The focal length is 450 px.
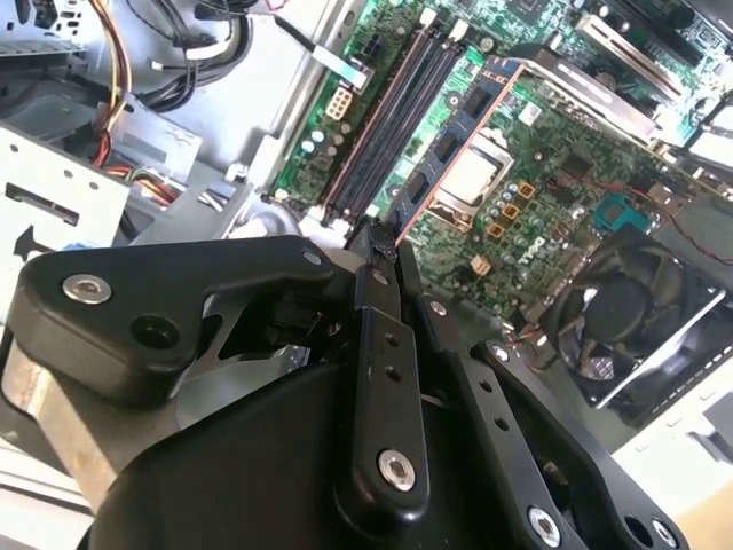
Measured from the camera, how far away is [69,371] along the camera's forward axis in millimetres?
65

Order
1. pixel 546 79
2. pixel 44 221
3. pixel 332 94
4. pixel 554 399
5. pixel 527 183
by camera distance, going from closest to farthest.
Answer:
pixel 554 399 < pixel 44 221 < pixel 546 79 < pixel 332 94 < pixel 527 183

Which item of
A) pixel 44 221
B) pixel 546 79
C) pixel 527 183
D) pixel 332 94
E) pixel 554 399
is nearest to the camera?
pixel 554 399

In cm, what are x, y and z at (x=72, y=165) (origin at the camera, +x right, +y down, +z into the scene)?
(-11.6, -4.3, 17.9)

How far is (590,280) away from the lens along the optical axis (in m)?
0.309

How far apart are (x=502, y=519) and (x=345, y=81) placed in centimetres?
28.0

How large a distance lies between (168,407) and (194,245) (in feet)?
0.114

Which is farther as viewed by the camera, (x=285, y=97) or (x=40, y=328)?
(x=285, y=97)

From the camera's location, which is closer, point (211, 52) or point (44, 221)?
point (44, 221)

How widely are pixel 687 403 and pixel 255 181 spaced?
0.302 meters

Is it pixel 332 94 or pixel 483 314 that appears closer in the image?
pixel 332 94

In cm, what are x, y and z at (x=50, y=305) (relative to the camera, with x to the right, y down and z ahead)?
(-4.4, 0.4, 6.3)

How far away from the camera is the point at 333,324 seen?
0.113 metres

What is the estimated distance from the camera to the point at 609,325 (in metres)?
0.276

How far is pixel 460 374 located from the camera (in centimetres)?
9.3

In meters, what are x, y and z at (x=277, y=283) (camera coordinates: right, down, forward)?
(-0.019, 0.002, 0.099)

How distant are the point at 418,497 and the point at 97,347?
0.049 meters

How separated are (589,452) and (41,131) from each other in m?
0.291

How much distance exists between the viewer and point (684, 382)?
0.777 ft

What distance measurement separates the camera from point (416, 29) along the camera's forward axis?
0.934 feet

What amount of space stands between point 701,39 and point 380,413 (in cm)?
35.5

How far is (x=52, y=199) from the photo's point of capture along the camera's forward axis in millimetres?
185

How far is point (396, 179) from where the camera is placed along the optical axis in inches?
13.18
